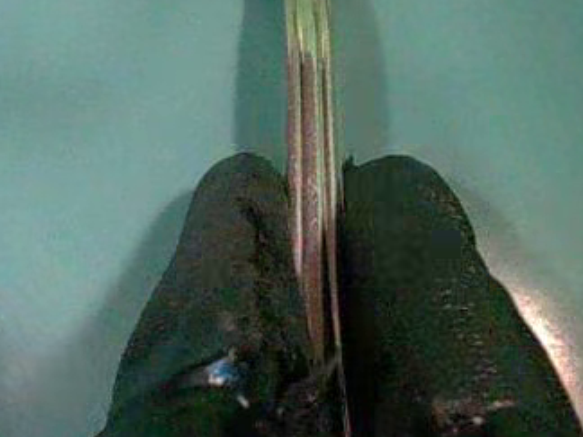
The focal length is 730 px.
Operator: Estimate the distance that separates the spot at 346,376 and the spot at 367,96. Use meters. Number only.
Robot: 0.044
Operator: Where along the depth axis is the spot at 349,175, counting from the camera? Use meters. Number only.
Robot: 0.099
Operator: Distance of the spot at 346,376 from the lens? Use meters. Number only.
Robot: 0.077
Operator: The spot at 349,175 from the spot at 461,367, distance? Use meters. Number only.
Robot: 0.040
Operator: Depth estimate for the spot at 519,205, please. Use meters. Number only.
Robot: 0.104
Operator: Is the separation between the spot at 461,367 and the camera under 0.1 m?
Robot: yes
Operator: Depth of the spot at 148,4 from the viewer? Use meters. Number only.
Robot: 0.108
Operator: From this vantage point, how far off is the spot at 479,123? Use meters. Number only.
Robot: 0.106
